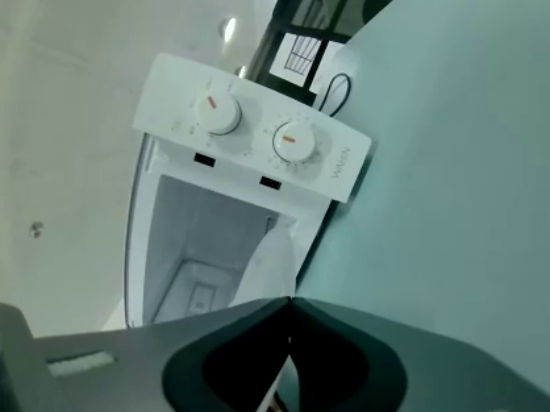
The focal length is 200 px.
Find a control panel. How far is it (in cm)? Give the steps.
Location: (257, 127)
Opposite edges: (238, 164), (268, 88)
Apparent size = √((268 − 238)² + (164 − 88)²) = 82 px
True size ≈ 8.5 cm
Depth = focal length × true size ÷ apparent size = 200 × 8.5 ÷ 82 = 20.7 cm
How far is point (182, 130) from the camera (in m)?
0.182
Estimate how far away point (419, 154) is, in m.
0.179
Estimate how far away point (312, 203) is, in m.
0.265
